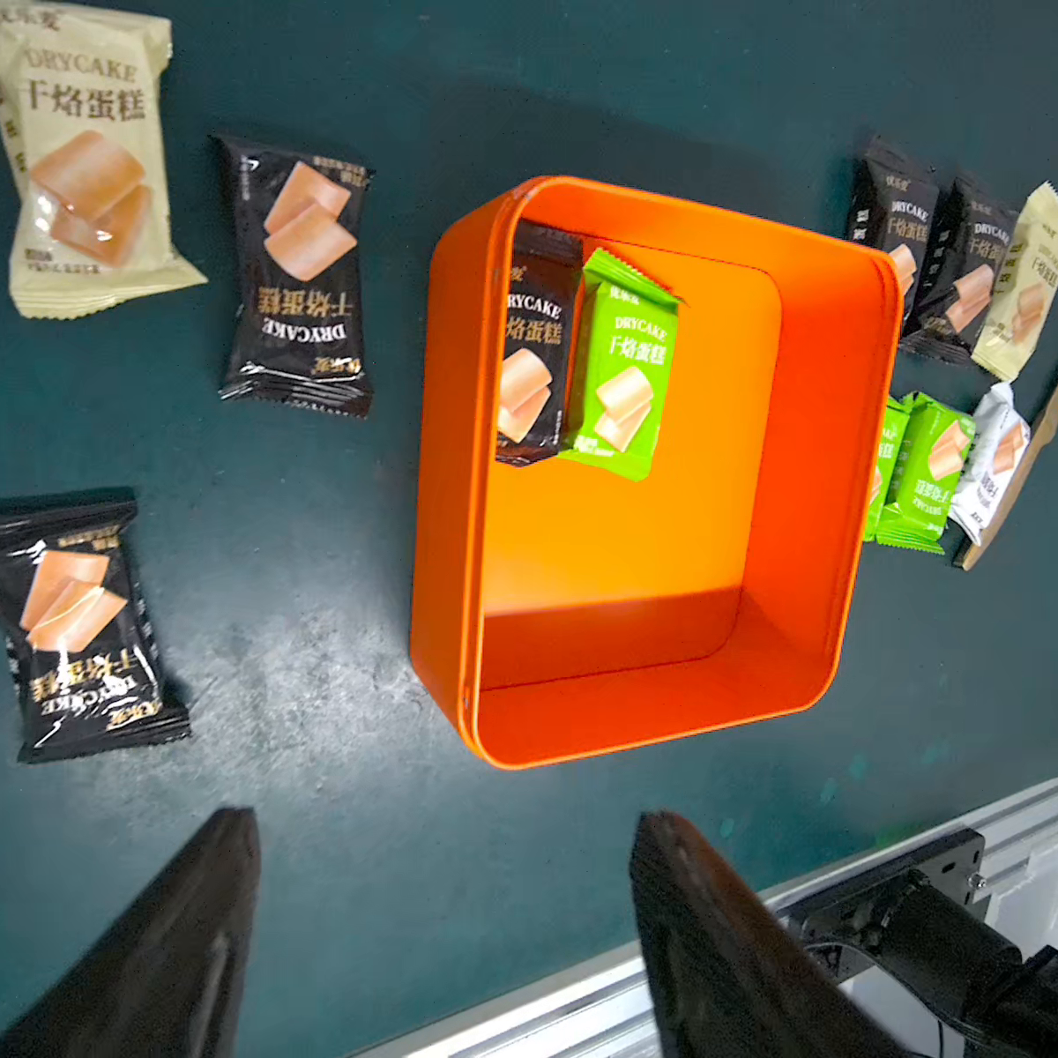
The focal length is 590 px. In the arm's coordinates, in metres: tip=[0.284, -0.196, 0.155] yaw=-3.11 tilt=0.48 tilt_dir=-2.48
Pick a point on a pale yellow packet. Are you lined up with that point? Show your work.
Pale yellow packet: pixel (72, 60)
Going straight down, the gripper lands at: (303, 586)
Offset right in the image: about -0.056 m
Offset up in the image: about 0.149 m
Image right, in the arm's axes = (cos(yaw), sin(yaw)) = (cos(-3.11), sin(-3.11)) = (-1.000, -0.032)
Image up, in the arm's axes = (-sin(yaw), cos(yaw)) = (0.032, -1.000)
Move = offset right * image right + offset up * image up = -0.056 * (-1.000, -0.032) + 0.149 * (0.032, -1.000) = (0.061, -0.147) m
Target = tip + move = (0.284, -0.196) + (0.061, -0.147) = (0.345, -0.343) m
Distance to move = sqrt(0.061^2 + (-0.147)^2) = 0.159 m
Lined up (within 0.02 m)? 0.159 >= 0.02, so no
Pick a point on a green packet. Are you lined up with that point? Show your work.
Green packet: pixel (630, 314)
Going straight down, the gripper lands at: (303, 586)
Offset right in the image: about 0.130 m
Offset up in the image: about 0.095 m
Image right, in the arm's axes = (cos(yaw), sin(yaw)) = (cos(-3.11), sin(-3.11)) = (-1.000, -0.032)
Image up, in the arm's axes = (-sin(yaw), cos(yaw)) = (0.032, -1.000)
Move = offset right * image right + offset up * image up = 0.130 * (-1.000, -0.032) + 0.095 * (0.032, -1.000) = (-0.127, -0.099) m
Target = tip + move = (0.284, -0.196) + (-0.127, -0.099) = (0.157, -0.295) m
Distance to move = sqrt((-0.127)^2 + (-0.099)^2) = 0.161 m
Lined up (within 0.02 m)? 0.161 >= 0.02, so no
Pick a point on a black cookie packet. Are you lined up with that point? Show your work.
Black cookie packet: pixel (42, 556)
Going straight down, the gripper lands at: (303, 586)
Offset right in the image: about -0.078 m
Offset up in the image: about 0.021 m
Image right, in the arm's axes = (cos(yaw), sin(yaw)) = (cos(-3.11), sin(-3.11)) = (-1.000, -0.032)
Image up, in the arm's axes = (-sin(yaw), cos(yaw)) = (0.032, -1.000)
Move = offset right * image right + offset up * image up = -0.078 * (-1.000, -0.032) + 0.021 * (0.032, -1.000) = (0.079, -0.019) m
Target = tip + move = (0.284, -0.196) + (0.079, -0.019) = (0.363, -0.215) m
Distance to move = sqrt(0.079^2 + (-0.019)^2) = 0.081 m
Lined up (within 0.02 m)? 0.081 >= 0.02, so no
